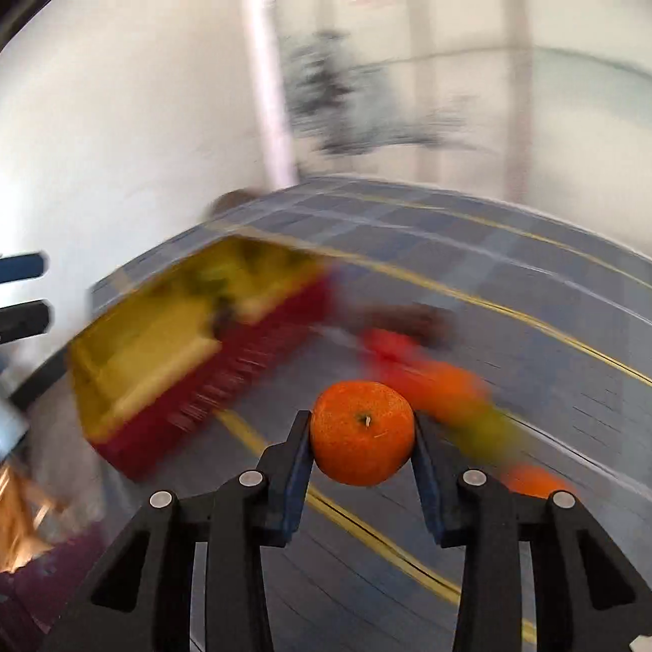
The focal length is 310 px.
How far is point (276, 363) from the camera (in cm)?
22.9
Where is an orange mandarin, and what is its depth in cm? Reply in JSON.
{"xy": [363, 433], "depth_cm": 9.3}
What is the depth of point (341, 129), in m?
1.236
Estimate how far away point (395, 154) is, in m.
1.150
